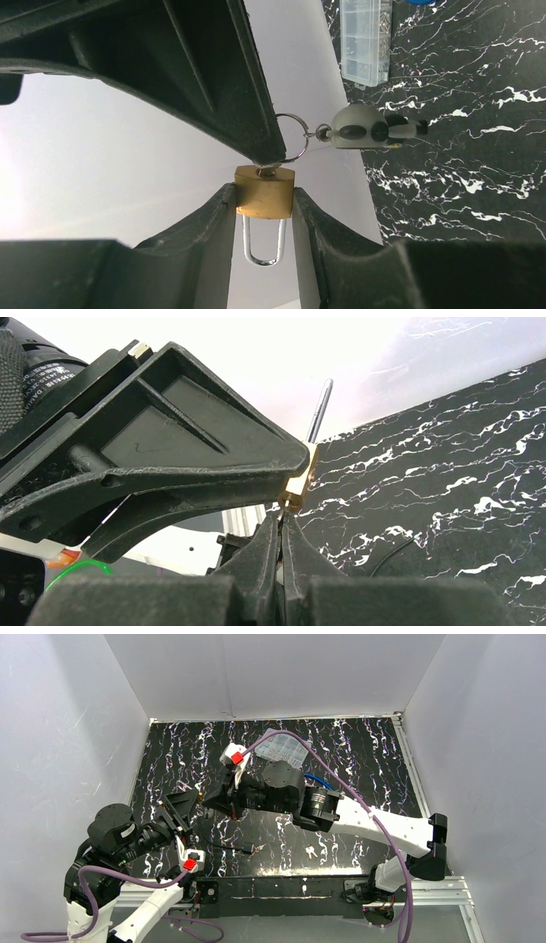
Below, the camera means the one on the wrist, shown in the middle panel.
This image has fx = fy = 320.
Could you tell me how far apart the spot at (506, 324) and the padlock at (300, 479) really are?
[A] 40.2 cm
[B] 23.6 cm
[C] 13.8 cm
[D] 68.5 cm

D

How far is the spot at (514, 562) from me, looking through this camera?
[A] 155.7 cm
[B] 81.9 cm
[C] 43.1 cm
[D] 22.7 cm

C

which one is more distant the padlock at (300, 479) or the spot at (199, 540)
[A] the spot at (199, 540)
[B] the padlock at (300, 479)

A

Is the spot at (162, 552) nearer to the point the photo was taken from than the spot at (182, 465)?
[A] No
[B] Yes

A

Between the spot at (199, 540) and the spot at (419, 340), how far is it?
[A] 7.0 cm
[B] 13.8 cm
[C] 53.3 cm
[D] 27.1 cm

C

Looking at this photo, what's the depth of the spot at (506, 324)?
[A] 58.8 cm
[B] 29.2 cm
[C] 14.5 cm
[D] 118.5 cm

A

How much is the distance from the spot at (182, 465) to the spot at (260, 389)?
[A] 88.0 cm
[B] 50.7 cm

B

